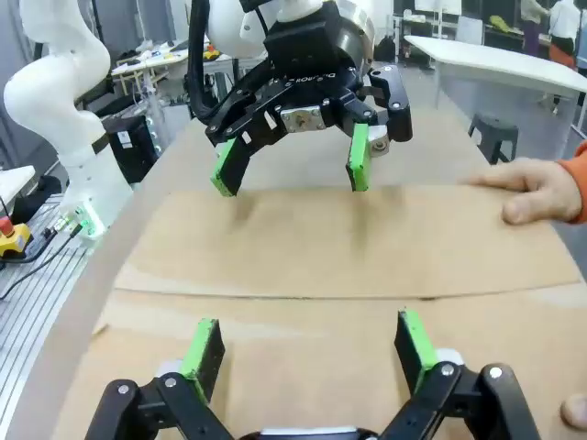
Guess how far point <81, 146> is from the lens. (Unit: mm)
about 526 mm
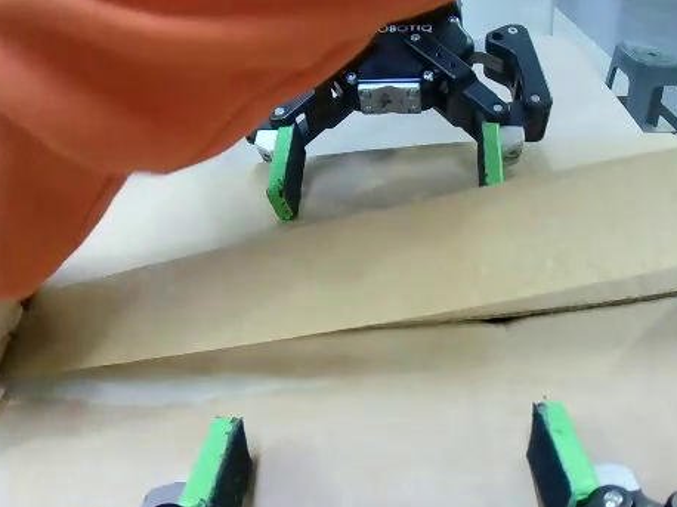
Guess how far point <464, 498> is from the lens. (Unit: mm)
about 129 mm
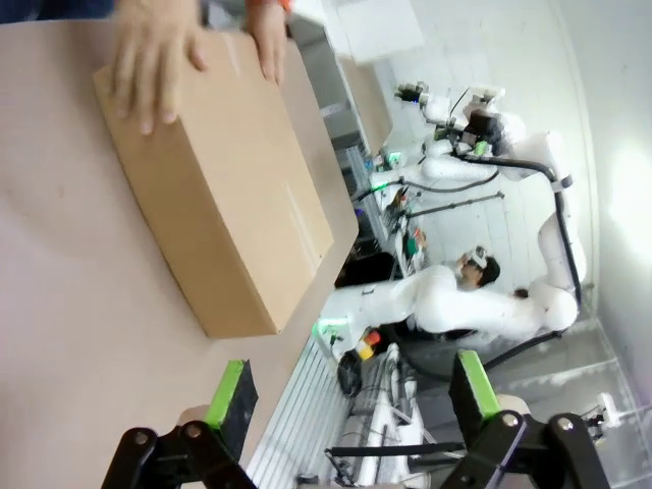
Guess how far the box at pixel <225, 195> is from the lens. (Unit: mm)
about 358 mm
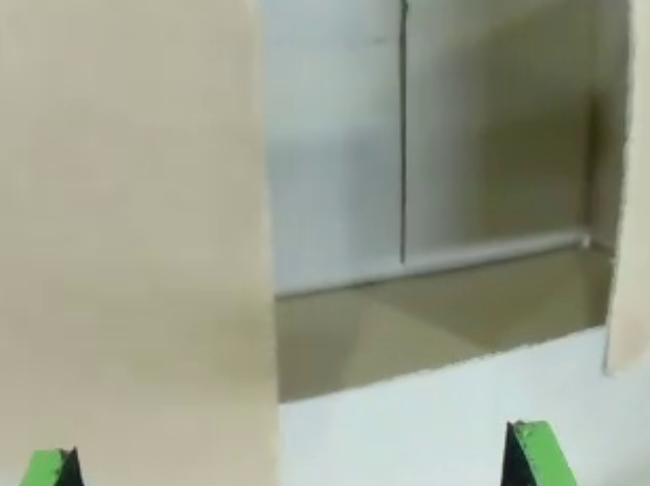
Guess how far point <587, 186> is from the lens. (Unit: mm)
about 423 mm
